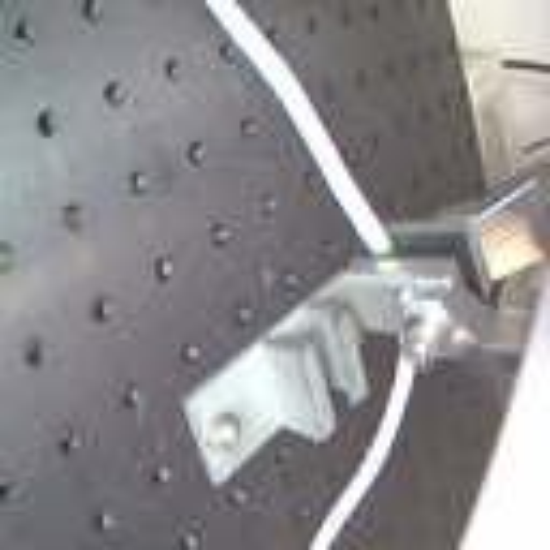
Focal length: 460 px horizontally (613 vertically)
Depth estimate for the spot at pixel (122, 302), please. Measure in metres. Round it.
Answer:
It's about 0.15 metres away.
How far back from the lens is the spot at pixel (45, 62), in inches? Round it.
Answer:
5 inches, roughly.
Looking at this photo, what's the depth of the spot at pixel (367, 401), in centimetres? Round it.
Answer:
Estimated at 22 centimetres.
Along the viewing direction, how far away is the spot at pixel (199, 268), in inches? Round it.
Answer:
6 inches from the camera.
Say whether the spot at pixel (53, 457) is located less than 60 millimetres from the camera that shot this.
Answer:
no
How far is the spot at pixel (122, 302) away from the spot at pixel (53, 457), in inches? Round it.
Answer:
The distance is about 2 inches.
